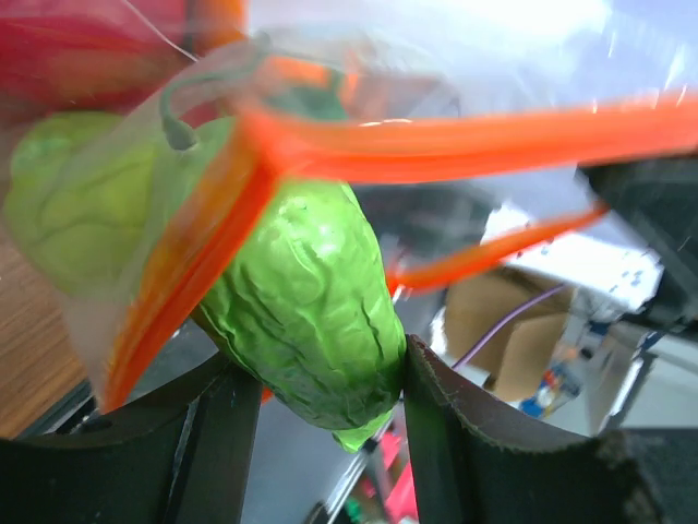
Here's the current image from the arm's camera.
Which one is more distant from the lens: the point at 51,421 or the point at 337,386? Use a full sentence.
Ranking the point at 51,421 and the point at 337,386 by depth, the farther comes out as the point at 51,421.
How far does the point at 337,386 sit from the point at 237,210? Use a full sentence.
The real-world distance between the point at 237,210 and the point at 337,386 is approximately 54 mm.
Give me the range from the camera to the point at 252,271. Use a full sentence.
The distance from the camera to the point at 252,271 is 77 mm.
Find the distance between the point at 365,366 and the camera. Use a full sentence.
In camera coordinates, the point at 365,366 has a depth of 107 mm.
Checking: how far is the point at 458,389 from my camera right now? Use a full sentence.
In camera coordinates, the point at 458,389 has a depth of 90 mm.
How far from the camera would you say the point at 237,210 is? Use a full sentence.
From the lens, the point at 237,210 is about 73 mm away.
